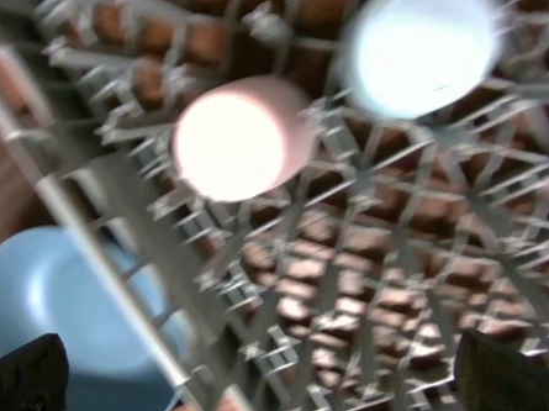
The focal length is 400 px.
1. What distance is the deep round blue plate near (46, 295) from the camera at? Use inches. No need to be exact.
15 in.
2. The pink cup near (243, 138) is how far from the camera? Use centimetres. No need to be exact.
20 cm.
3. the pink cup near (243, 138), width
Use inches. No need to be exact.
3 in.
